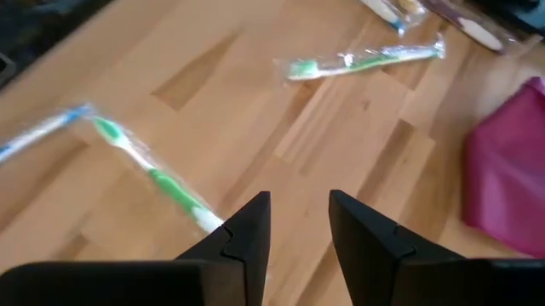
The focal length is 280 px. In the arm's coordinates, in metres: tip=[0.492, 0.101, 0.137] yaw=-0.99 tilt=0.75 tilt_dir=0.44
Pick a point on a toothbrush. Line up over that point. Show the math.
Toothbrush: at (111, 130)
Where the gripper would land: (270, 232)
Gap right in the picture ≈ -0.143 m
Gap up in the picture ≈ 0.084 m
Picture right, in the arm's axes = (cos(yaw), sin(yaw)) = (cos(-0.99), sin(-0.99)) = (0.549, -0.836)
Picture up, in the arm's axes = (-sin(yaw), cos(yaw)) = (0.836, 0.549)
Move = gap right * picture right + gap up * picture up = -0.143 * (0.549, -0.836) + 0.084 * (0.836, 0.549) = (-0.008, 0.166) m
Target = tip + move = (0.492, 0.101) + (-0.008, 0.166) = (0.484, 0.267) m
Length of the move = sqrt((-0.008)^2 + 0.166^2) = 0.166 m
Lined up to begin with (within 0.02 m)? 0.166 >= 0.02, so no
